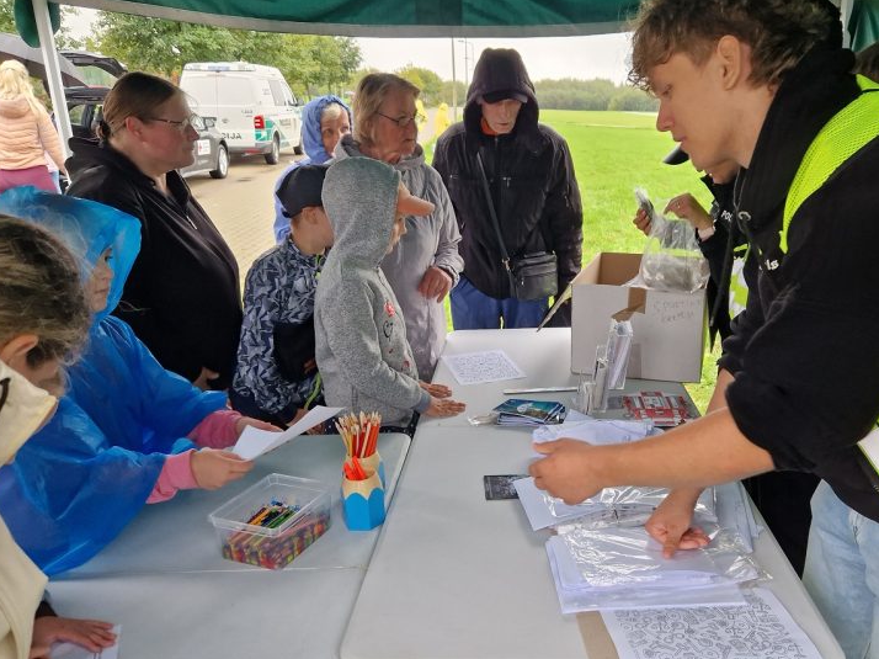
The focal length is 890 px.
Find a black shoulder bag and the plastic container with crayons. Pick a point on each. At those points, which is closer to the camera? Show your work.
Black shoulder bag: at (528, 265), depth ≈ 278.9 cm
Plastic container with crayons: at (272, 521), depth ≈ 146.5 cm
Compare the depths: 146.5 < 278.9
Closer: plastic container with crayons
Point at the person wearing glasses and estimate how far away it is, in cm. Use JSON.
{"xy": [169, 224], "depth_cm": 215.5}
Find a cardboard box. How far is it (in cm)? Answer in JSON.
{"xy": [646, 315], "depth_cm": 201.5}
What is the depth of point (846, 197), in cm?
106.2
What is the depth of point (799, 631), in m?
1.256
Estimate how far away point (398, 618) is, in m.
1.289
